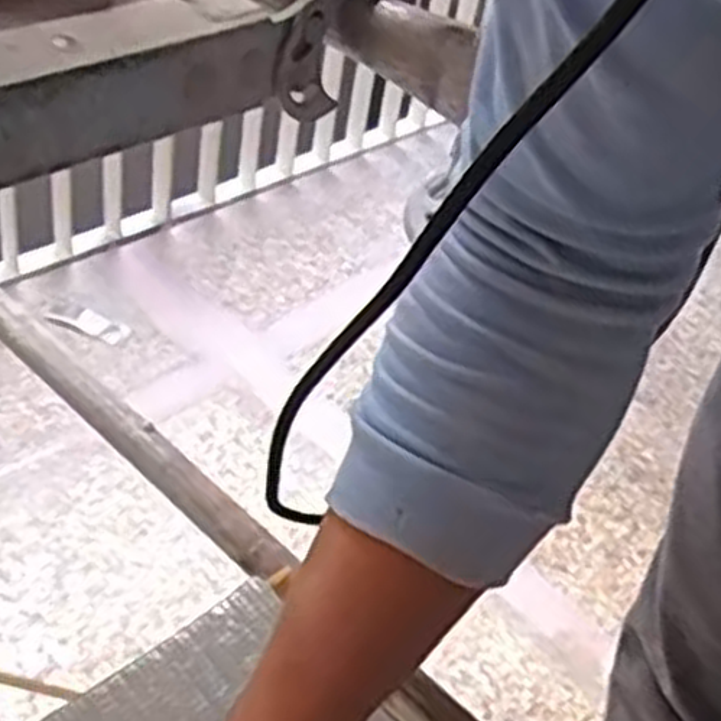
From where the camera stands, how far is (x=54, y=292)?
1.648 m

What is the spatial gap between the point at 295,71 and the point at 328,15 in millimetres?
30

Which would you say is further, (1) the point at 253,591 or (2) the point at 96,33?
(1) the point at 253,591

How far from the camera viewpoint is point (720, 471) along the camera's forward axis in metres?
0.591

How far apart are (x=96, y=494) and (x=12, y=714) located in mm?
317

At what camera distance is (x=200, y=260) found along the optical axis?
5.759 ft

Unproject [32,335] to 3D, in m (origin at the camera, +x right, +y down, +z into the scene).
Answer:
(-0.264, -0.020, 0.831)

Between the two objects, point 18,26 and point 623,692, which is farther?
point 623,692

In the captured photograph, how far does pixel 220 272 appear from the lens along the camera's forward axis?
68.17 inches

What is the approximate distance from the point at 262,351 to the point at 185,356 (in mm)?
116

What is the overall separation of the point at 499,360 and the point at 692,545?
0.971ft

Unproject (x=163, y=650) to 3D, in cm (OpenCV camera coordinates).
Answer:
(-11.3, 16.5, 60.0)

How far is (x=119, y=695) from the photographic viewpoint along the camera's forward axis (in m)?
0.582

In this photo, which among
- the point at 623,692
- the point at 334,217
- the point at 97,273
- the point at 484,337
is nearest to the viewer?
the point at 484,337

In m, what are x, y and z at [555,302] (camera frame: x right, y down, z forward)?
(0.074, -0.022, 0.393)

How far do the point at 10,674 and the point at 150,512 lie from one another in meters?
0.271

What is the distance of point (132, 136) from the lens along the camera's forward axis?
42.7cm

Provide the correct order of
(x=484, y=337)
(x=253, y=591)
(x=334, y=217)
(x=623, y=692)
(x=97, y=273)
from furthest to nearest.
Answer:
(x=334, y=217) > (x=97, y=273) > (x=623, y=692) > (x=253, y=591) > (x=484, y=337)

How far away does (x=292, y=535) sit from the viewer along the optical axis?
1329 mm

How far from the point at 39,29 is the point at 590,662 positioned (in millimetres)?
1030

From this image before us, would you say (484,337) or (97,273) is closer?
(484,337)

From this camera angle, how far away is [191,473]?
755 mm

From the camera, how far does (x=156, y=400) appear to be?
58.82 inches
